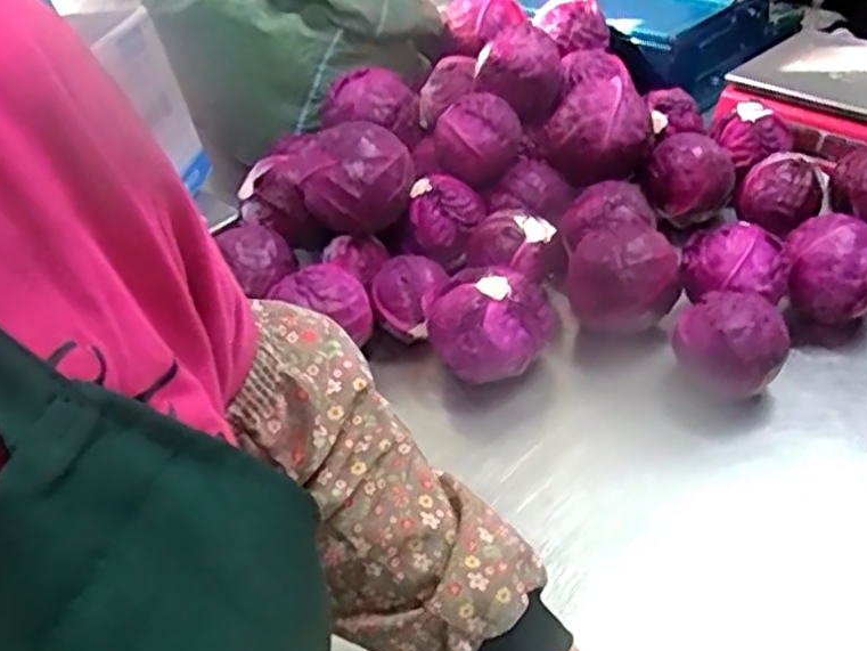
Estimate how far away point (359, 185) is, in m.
0.89
